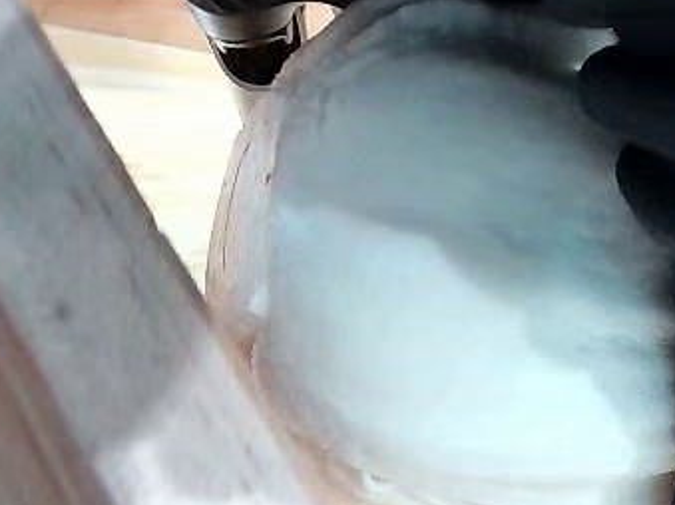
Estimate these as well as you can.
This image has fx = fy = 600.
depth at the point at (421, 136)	3.0 in
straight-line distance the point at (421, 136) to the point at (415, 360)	1.1 in
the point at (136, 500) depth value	2.7 in
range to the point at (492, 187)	2.9 in
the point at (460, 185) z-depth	2.9 in
